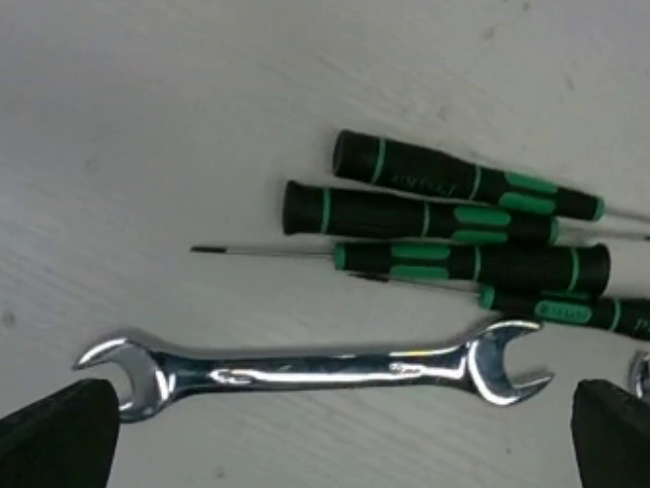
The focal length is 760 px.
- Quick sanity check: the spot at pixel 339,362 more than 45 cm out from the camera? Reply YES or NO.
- NO.
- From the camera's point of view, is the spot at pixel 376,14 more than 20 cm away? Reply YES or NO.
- YES.
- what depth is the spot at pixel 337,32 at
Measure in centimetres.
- 26.3 cm.
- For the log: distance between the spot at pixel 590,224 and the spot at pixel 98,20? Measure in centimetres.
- 18.5 cm.
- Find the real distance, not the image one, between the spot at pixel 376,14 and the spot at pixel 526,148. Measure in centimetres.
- 7.1 cm.
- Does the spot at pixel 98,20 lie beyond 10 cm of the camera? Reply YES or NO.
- YES.
